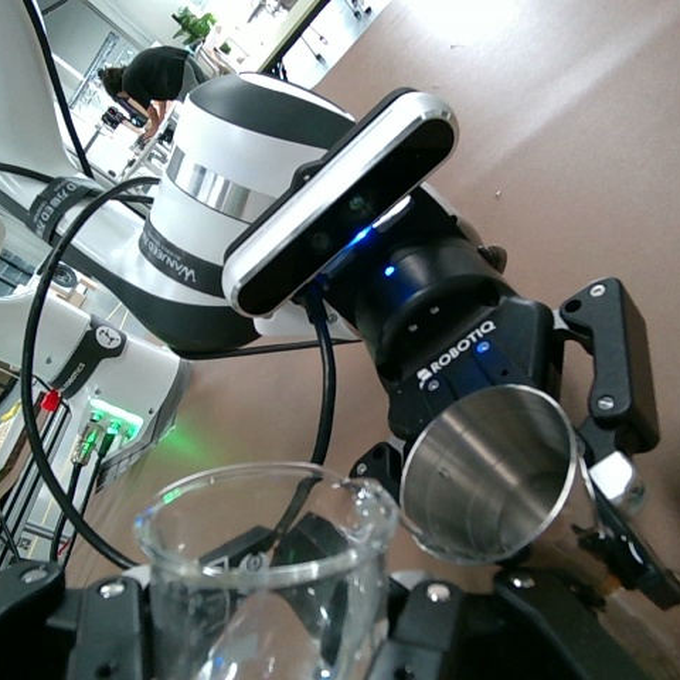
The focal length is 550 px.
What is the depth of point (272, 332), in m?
0.270
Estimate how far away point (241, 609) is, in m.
0.094
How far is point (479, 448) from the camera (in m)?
0.177
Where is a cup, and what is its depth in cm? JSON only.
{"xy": [267, 551], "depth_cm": 13.1}
